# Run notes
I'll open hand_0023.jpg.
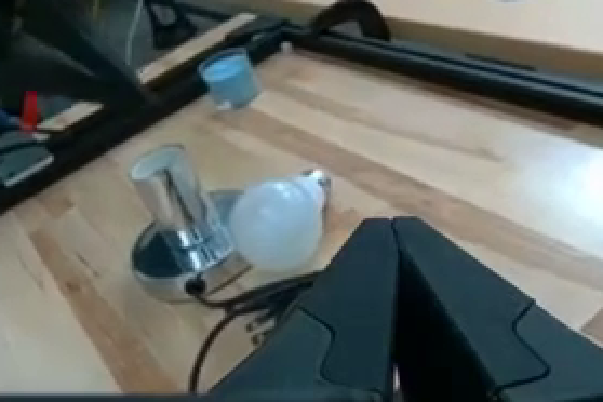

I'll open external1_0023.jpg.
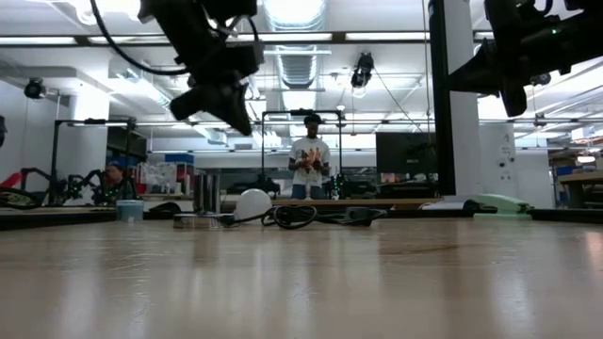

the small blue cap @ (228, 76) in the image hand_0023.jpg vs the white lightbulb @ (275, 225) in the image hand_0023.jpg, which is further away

small blue cap

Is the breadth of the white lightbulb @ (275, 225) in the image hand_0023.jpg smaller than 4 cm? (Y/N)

N.

